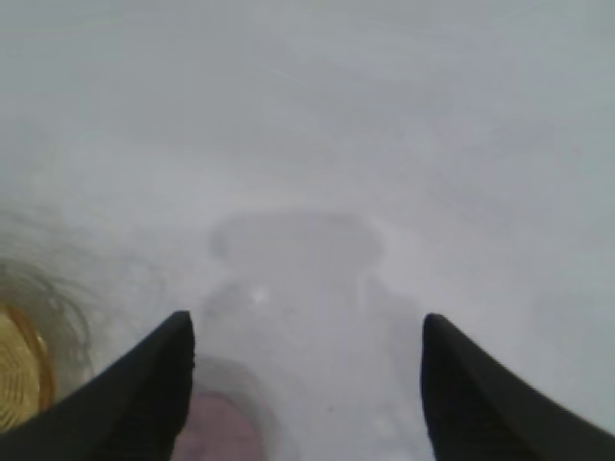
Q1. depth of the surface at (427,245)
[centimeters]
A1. Approximately 24.4 centimeters.

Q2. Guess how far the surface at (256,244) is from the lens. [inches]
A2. Its depth is about 9.6 inches.

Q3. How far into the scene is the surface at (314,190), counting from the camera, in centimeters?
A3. Looks like 24.9 centimeters.

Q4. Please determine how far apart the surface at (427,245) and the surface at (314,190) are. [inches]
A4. They're about 2.4 inches apart.

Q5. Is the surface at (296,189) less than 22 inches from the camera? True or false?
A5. True

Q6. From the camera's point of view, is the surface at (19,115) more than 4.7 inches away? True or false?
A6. True

